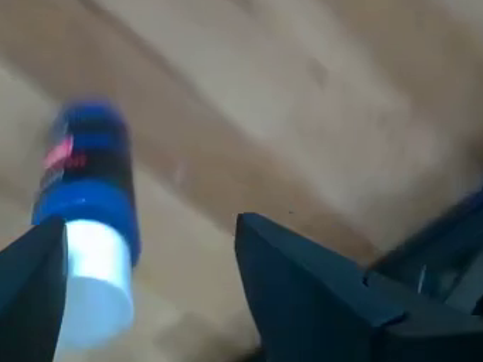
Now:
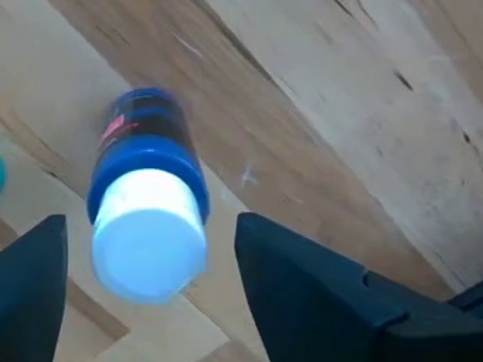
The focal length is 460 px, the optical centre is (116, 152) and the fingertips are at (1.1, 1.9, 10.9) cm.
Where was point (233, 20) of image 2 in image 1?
[145, 33]
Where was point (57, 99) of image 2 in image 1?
out of view
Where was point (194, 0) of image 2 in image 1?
[102, 17]
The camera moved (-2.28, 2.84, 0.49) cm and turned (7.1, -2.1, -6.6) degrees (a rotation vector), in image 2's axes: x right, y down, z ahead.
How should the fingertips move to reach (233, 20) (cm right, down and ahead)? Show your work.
In image 1: (145, 33)
Lens distortion: small
Without the rotation = (145, 33) rotated by (-7.1, 2.1, 6.6) degrees = (171, 97)
Parallax in y = 97 − 20 = 77 px
Pixels from centre = 97 − 152 = -55 px
Depth = (focal length × move down − pixels from centre × move ahead) / parallax = (460 × 2.84 − (-55) × 0.49) / 77 = (1306.4 − (-26.95)) / 77 = 1333.35 / 77 = 17.3 cm
Right of the camera = (x − centre x) × depth / focal length = (233 − 116) × 17.3 / 460 = 4.4 cm
Down from the camera = (y − centre y) × depth / focal length = (20 − 152) × 17.3 / 460 = -5.0 cm
From the fingertips = (right, down, depth) − fingertips = (4.4, -5.0, 17.3) − (1.1, 1.9, 10.9) = (3.3, -6.9, 6.4) cm
Would the fingertips close on that exact spot? no
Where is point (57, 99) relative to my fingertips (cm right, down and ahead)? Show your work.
In image 1: out of view, so can't triangulate
Depth by eye ≈ 19.2 cm
Right of the camera = (x − centre x) × depth / focal length = (57 − 116) × 19.2 / 460 = -2.5 cm
Down from the camera = (y − centre y) × depth / focal length = (99 − 152) × 19.2 / 460 = -2.2 cm
From the fingertips = (right, down, depth) − fingertips = (-2.5, -2.2, 19.2) − (1.1, 1.9, 10.9) = (-3.6, -4.1, 8.3) cm
Would the fingertips close on that exact spot? no
